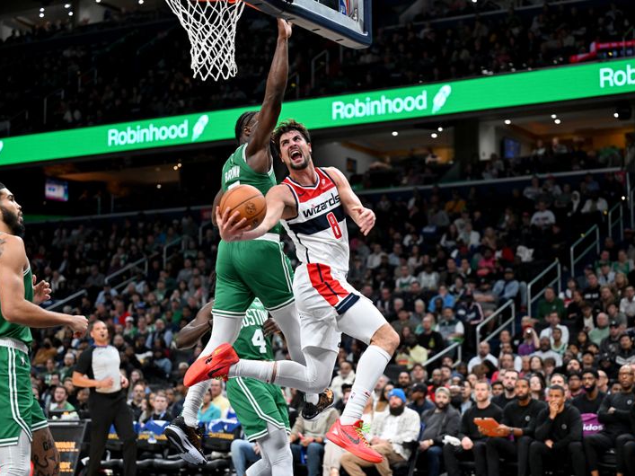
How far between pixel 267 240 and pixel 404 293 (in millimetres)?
12225

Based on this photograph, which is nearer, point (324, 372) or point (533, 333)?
point (324, 372)

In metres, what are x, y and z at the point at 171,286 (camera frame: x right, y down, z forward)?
(-3.65, 1.21, 23.47)

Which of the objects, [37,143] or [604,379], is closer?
[604,379]

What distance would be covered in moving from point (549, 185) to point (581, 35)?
3.99m

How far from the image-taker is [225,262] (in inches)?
276

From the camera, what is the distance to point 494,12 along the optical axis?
85.3 ft

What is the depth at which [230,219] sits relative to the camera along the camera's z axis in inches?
236

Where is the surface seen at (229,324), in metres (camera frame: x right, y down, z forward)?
(-0.65, 0.64, 6.95)

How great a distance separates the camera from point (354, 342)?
17.5m

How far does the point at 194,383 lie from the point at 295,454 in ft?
25.9

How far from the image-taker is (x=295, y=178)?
678 centimetres

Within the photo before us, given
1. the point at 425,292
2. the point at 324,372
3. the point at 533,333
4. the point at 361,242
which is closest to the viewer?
the point at 324,372

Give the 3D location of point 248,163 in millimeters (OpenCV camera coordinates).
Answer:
(-515, -558, 6954)

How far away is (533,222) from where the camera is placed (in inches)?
823

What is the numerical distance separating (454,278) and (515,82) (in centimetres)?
434

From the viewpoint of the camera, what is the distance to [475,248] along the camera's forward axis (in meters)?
20.7

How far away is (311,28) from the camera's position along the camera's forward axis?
750cm

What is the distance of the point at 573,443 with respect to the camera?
12182 millimetres

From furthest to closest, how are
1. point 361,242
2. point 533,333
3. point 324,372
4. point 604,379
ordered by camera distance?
point 361,242 > point 533,333 > point 604,379 > point 324,372

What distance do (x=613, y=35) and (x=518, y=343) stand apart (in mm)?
9387

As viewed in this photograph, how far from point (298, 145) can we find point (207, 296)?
15129mm

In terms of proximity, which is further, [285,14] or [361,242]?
[361,242]
